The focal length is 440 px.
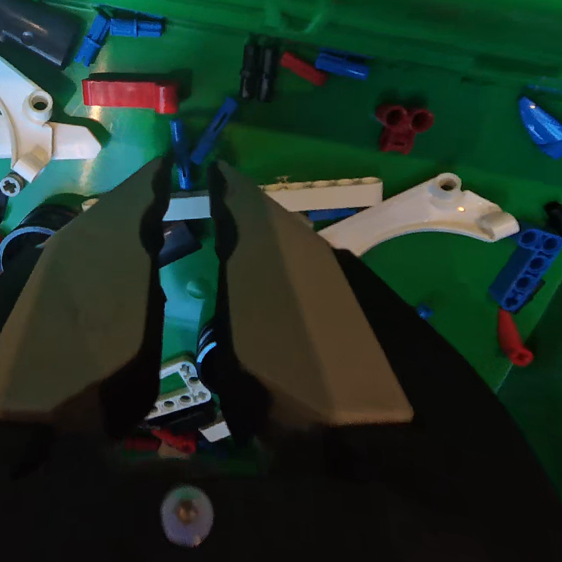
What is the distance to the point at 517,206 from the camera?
172mm

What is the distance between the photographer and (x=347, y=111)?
14.5cm

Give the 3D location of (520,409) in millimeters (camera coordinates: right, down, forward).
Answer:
(89, 46, 206)

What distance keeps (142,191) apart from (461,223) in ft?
0.361

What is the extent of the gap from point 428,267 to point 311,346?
0.115 metres

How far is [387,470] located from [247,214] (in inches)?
2.32

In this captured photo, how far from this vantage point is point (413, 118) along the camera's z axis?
0.148 m

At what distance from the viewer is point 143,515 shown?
0.053 metres

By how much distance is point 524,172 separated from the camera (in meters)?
0.165

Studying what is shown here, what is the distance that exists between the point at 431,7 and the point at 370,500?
0.191 ft

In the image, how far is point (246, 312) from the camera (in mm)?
83

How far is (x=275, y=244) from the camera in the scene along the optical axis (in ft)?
0.322

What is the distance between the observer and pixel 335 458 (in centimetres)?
6.9

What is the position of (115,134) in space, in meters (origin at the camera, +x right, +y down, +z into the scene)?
(-0.056, -0.050, 0.138)

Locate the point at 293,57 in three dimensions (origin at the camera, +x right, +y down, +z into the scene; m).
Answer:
(0.004, -0.069, 0.130)

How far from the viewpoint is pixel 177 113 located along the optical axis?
137 millimetres
